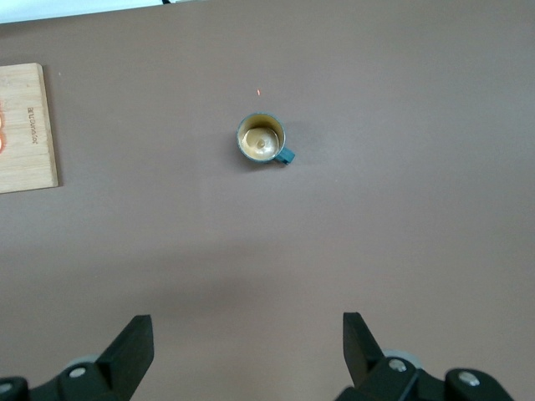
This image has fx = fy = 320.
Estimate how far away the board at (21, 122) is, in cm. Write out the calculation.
Real size ≈ 23.7 cm
Edge pixels: (14, 65), (29, 189)
Apparent size = √((29 - 14)² + (189 - 65)²) = 125 px
Distance = focal length × real size / apparent size = 320 × 23.7 / 125 = 60.7 cm
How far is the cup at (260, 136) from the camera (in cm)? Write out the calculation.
Real size ≈ 9.7 cm
Edge pixels: (252, 113), (270, 160)
Apparent size = √((270 - 252)² + (160 - 113)²) = 50 px
Distance = focal length × real size / apparent size = 320 × 9.7 / 50 = 62.1 cm
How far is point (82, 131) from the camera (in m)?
0.636
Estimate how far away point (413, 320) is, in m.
0.648
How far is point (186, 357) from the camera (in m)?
0.646
